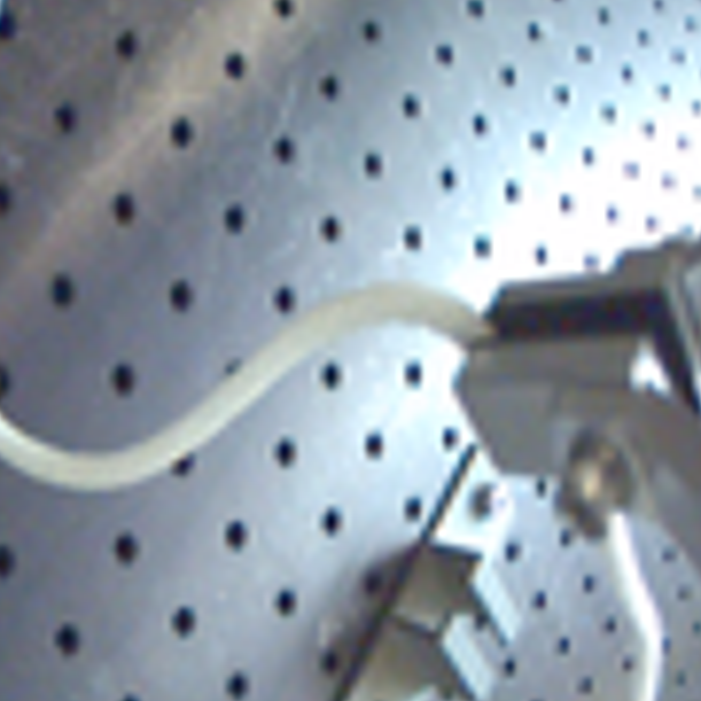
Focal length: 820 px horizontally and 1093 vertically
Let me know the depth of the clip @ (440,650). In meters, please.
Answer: approx. 0.261 m
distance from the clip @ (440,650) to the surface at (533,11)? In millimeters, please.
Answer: approx. 199 mm
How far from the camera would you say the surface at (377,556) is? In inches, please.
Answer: approx. 10.9 in
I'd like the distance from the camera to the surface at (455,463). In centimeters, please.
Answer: approx. 29.9 cm
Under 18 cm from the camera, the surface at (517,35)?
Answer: no
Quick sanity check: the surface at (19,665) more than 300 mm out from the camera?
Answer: no
